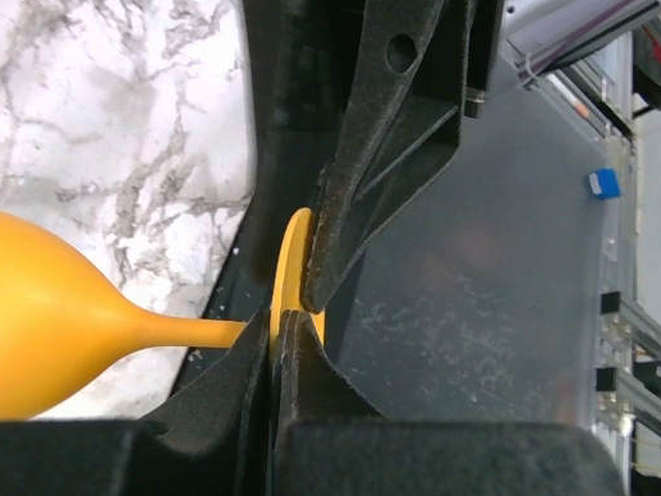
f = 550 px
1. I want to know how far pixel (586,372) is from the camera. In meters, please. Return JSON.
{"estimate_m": 0.703}
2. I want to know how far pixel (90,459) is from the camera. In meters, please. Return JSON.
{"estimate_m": 0.031}
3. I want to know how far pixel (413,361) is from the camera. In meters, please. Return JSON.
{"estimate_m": 0.528}
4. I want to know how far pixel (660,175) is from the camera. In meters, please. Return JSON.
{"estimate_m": 2.565}
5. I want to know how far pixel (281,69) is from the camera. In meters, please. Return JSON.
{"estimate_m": 0.156}
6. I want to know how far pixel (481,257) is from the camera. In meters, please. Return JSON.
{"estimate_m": 0.628}
